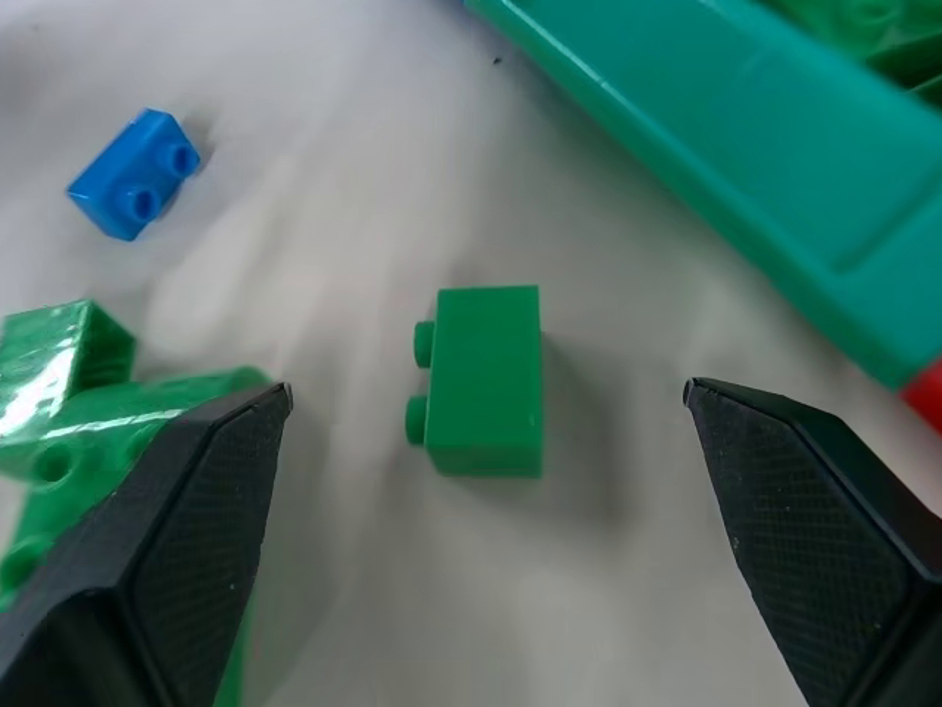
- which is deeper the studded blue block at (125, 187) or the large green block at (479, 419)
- The studded blue block
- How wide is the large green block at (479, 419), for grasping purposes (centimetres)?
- Roughly 2 centimetres
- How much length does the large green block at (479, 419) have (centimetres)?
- Roughly 3 centimetres
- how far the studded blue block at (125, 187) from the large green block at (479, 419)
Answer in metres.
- Roughly 0.11 metres
